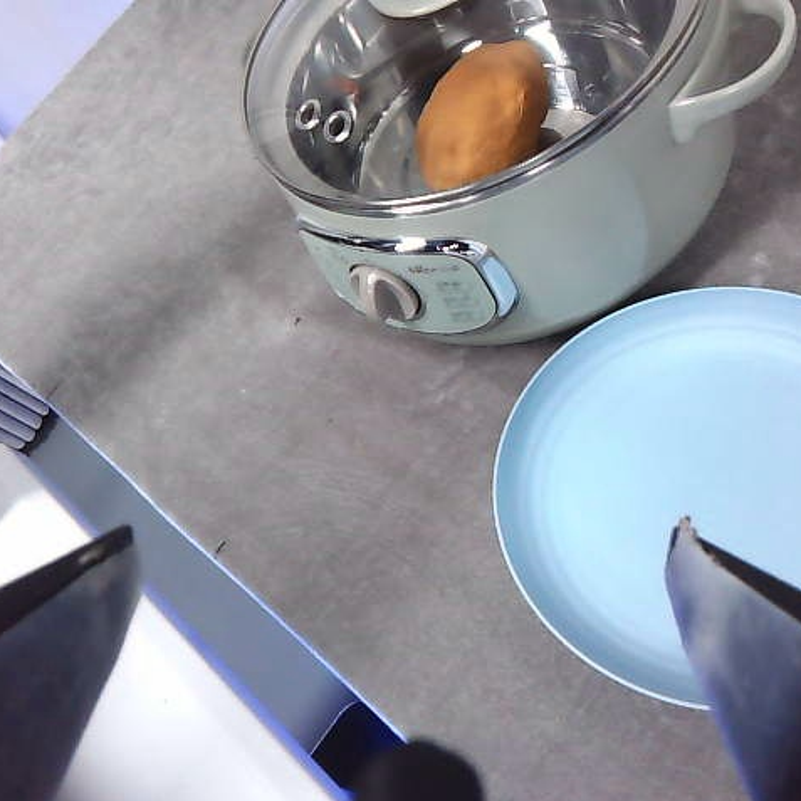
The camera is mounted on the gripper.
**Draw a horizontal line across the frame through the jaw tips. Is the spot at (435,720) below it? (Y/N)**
Y.

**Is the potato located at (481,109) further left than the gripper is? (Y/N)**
N.

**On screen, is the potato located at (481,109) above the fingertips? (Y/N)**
Y.

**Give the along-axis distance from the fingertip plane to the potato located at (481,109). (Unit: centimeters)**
Roughly 30.7 cm ahead of the tips.

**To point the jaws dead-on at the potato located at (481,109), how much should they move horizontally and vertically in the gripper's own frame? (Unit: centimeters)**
It's 4.0 cm right and 7.1 cm up in the gripper's frame.

